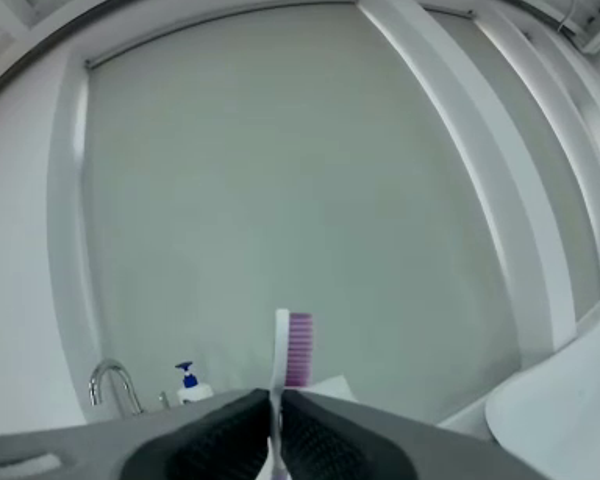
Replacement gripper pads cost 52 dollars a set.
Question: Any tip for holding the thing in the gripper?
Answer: Keep a firm but gentle grip on the handle and keep the bristles clear of any surfaces.

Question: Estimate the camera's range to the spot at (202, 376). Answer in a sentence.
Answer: I'd estimate 24.2 inches.

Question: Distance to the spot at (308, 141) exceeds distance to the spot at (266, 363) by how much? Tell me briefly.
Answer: About 7.6 inches.

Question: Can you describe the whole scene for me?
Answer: The gripper is holding a brush with purple bristles upright in front of a large pale grey-green panel with white framing. Behind it at the lower left are a curved chrome faucet and a white bottle with a blue pump top. A smooth white object sits at the right edge.

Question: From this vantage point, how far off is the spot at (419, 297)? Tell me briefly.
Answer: Somewhere near 29.2 inches.

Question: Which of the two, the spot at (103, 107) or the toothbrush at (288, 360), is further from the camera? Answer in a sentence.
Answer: The spot at (103, 107) is the farther one.

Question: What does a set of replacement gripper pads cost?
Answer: 52 dollars

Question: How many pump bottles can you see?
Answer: Just one.

